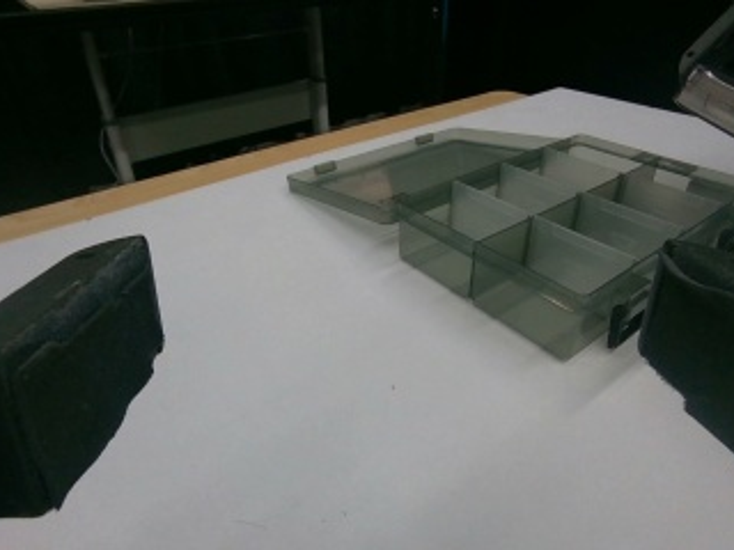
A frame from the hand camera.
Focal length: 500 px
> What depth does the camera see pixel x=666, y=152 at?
around 19.1 in
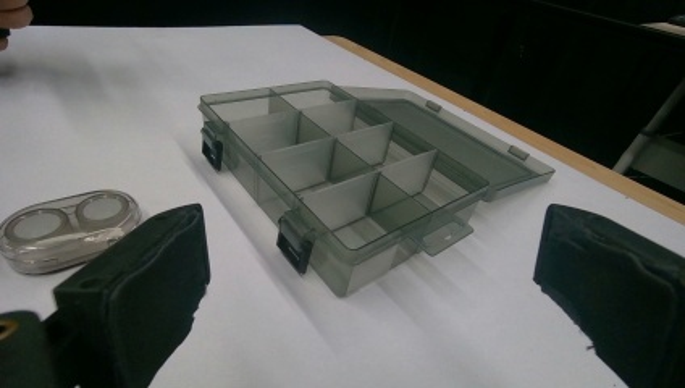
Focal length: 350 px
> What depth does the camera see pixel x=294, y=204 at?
around 7.9 in
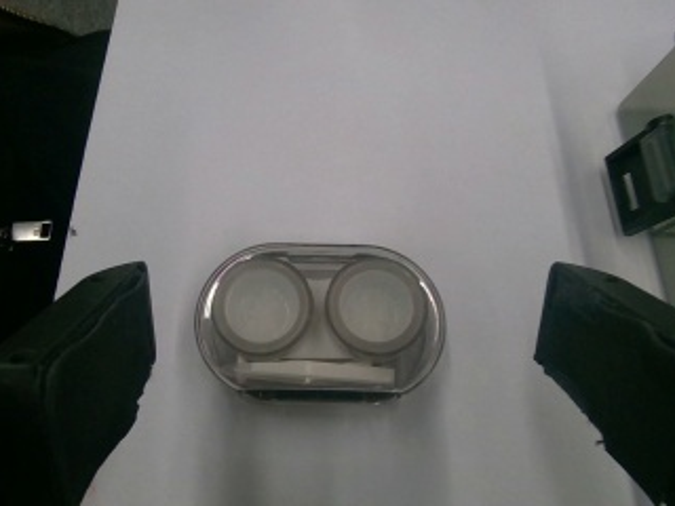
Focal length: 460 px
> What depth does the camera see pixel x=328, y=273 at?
around 5.0 in
